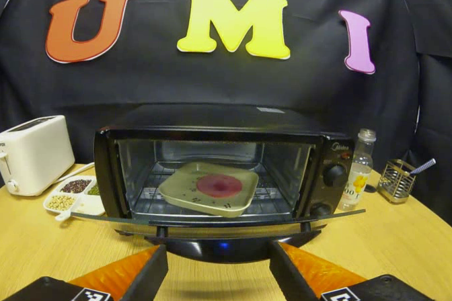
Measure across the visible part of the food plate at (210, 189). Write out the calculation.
True size ≈ 14.3 cm
Edges: (166, 180), (253, 196)
Apparent size = √((253 − 166)² + (196 − 180)²) = 88 px
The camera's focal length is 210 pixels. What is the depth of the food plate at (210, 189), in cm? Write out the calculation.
Depth = focal length × true size / apparent size = 210 × 14.3 / 88 = 34.1 cm
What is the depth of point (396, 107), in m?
0.624
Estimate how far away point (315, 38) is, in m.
0.535
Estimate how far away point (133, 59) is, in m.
0.487
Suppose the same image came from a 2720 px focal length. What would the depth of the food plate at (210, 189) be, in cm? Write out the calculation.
Depth = focal length × true size / apparent size = 2720 × 14.3 / 88 = 442.0 cm
